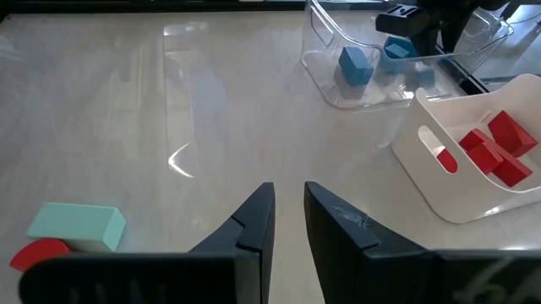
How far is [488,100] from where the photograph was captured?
0.353m

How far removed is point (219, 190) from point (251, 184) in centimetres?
3.4

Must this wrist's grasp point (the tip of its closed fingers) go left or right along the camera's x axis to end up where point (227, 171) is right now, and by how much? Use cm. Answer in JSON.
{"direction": "left", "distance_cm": 5.6}

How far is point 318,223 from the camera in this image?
8.7 centimetres

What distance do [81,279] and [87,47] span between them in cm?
48.8

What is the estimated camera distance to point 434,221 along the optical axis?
29.0cm

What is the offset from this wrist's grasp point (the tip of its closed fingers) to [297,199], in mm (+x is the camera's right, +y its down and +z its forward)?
(19, 34, 181)

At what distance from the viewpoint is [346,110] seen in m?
0.384

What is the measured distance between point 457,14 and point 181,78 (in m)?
0.374

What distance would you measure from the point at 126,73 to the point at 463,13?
1.492 feet

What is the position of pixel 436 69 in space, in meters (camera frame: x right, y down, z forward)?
(0.258, -0.124, 0.419)

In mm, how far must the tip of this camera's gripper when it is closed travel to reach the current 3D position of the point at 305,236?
172

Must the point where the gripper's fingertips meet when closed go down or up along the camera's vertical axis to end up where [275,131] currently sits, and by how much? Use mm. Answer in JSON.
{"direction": "up", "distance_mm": 42}

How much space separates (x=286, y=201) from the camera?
28.7 cm

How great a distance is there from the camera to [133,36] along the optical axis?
1.458 feet

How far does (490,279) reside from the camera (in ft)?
0.118

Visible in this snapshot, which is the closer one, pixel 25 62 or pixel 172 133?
pixel 172 133

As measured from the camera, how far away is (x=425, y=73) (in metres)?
0.407

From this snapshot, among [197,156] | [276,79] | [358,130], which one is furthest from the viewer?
[276,79]

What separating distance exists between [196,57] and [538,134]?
47.4cm

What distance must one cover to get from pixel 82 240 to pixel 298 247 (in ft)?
0.601

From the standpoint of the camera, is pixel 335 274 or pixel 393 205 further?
pixel 393 205

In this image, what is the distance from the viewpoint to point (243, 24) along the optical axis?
50.3cm

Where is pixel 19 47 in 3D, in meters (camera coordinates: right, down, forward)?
(-0.366, -0.150, 0.399)

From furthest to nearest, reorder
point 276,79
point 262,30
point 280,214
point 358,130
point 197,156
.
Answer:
point 262,30, point 276,79, point 358,130, point 197,156, point 280,214

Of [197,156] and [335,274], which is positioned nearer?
[335,274]

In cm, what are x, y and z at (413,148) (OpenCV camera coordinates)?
(16.2, -0.2, 30.6)
